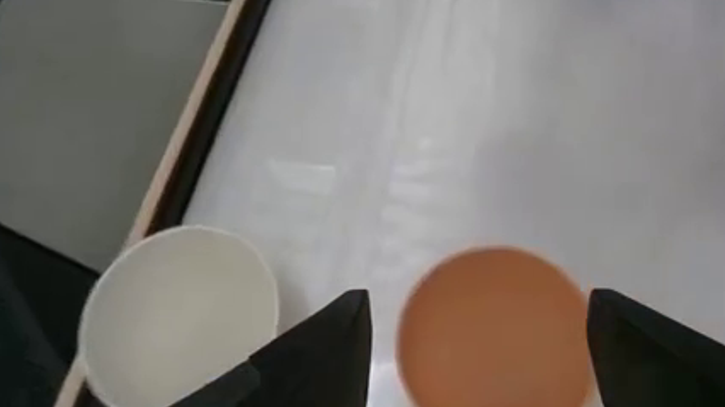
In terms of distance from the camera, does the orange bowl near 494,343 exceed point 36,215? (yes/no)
No

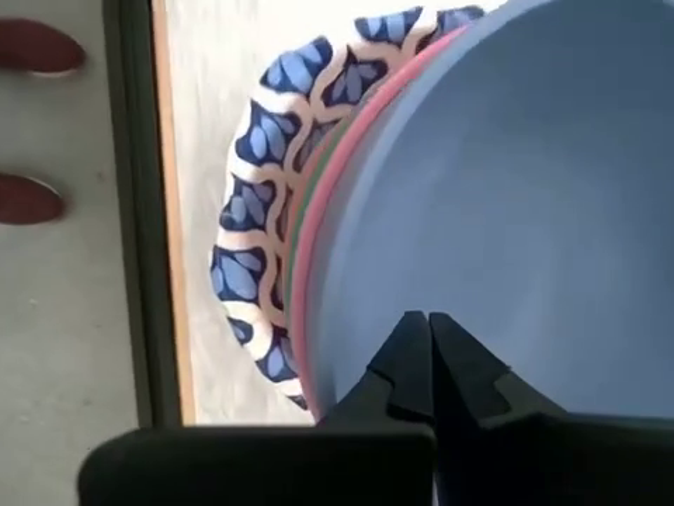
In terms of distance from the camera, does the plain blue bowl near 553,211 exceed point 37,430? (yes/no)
No

